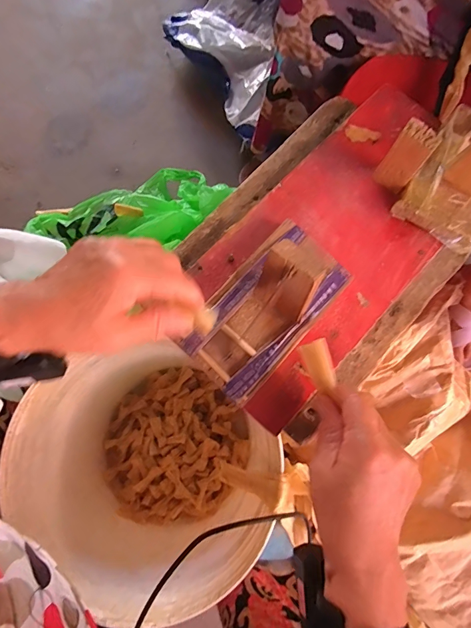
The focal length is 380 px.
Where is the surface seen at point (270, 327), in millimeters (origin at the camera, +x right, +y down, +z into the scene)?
(32, 13, 345)

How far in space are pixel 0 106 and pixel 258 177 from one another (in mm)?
858

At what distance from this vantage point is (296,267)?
28.3 cm

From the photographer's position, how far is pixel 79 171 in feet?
2.909

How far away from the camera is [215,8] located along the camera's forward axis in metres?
0.939

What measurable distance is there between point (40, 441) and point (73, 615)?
20.3cm

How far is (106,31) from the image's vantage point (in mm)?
969

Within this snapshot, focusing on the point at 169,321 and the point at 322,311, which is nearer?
the point at 169,321

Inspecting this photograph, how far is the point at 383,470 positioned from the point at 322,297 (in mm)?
155

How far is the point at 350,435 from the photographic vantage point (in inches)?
10.50

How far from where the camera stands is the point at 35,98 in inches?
36.83

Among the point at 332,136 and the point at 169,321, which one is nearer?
the point at 169,321

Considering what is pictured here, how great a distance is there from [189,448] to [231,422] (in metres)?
0.101

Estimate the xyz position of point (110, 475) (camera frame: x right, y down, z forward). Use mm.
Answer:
(-216, 280, 652)

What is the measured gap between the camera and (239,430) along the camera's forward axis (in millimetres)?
718

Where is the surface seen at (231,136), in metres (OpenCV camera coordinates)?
(-0.010, -0.401, 0.847)

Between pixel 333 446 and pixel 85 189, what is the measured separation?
837 millimetres

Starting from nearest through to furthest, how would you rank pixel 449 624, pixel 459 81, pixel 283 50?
pixel 459 81 → pixel 283 50 → pixel 449 624

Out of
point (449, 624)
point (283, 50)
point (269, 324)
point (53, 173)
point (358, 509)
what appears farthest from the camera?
point (53, 173)

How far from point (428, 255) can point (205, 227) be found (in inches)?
9.07

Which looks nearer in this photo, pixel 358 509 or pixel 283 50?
pixel 358 509

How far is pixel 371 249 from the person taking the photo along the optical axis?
0.383 m

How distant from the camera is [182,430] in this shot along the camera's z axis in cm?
67.1
